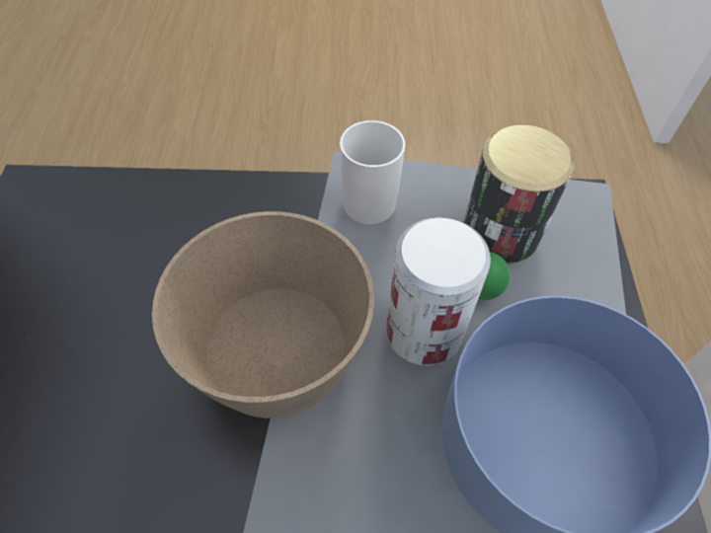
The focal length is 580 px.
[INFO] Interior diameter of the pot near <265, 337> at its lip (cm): 15.2 centimetres
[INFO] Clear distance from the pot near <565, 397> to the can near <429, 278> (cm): 1.2 centimetres
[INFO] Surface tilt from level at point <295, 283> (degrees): 75 deg
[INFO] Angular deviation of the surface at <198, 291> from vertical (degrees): 13 deg
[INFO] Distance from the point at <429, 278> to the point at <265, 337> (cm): 17.2 centimetres
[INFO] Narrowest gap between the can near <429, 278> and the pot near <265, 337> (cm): 1.5 centimetres
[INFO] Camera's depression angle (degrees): 56 deg
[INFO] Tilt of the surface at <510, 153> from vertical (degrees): 90 deg
